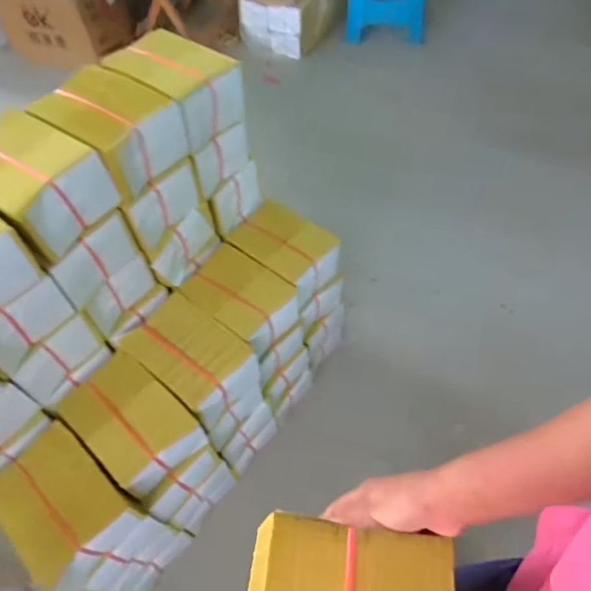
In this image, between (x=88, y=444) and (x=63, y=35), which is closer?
(x=88, y=444)

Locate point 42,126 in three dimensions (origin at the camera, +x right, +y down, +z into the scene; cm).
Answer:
(-41.7, -27.8, 82.7)

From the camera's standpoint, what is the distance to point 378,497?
0.45 metres

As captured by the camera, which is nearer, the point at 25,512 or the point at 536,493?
the point at 536,493

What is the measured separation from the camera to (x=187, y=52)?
85.9 centimetres

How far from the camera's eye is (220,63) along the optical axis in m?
0.90

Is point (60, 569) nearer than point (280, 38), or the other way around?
point (60, 569)

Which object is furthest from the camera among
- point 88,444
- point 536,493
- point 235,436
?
point 235,436

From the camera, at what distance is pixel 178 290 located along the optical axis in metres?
1.02

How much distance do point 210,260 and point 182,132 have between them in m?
0.28

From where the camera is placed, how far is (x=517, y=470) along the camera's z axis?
0.41 m

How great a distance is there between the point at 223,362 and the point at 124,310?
23.1 centimetres

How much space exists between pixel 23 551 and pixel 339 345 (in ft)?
3.02

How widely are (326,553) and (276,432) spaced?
0.87 m

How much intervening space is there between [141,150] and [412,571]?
72.4 cm

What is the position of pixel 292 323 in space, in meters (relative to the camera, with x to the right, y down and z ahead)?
(-0.007, 0.062, 1.119)

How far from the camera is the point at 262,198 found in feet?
3.83

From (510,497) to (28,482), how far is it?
2.478ft

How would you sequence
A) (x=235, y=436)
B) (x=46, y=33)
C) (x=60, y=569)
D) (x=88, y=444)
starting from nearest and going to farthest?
(x=60, y=569) < (x=88, y=444) < (x=235, y=436) < (x=46, y=33)

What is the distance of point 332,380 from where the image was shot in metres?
1.43

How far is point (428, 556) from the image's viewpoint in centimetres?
43.2

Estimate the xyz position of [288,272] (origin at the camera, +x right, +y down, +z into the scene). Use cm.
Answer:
(-1.6, -4.9, 106.1)

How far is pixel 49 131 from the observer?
2.733 ft
